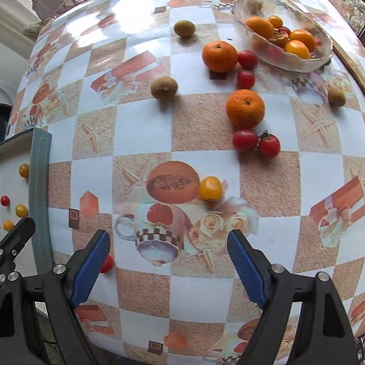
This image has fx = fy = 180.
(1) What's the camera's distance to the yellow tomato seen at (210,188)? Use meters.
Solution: Approximately 0.148 m.
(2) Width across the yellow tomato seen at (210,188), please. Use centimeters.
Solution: Something like 2.1 cm.
